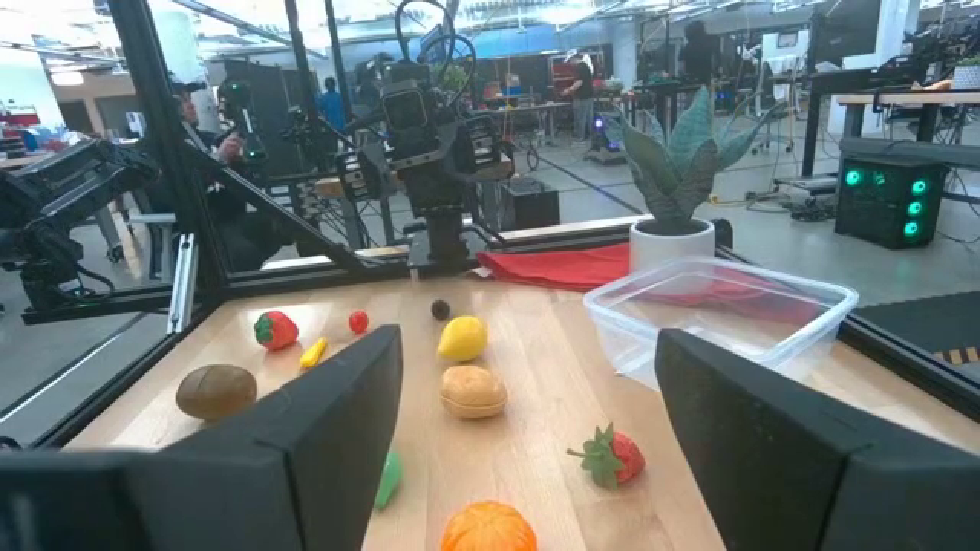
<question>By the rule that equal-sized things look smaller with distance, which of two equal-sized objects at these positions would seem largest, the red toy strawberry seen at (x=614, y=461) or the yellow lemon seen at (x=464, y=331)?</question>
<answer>the red toy strawberry</answer>
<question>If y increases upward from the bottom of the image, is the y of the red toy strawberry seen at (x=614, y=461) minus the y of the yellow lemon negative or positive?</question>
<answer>negative</answer>
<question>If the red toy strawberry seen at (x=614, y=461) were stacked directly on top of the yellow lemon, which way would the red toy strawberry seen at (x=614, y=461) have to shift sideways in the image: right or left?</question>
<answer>left</answer>
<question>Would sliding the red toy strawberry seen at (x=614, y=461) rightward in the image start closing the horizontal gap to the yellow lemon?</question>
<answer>no</answer>
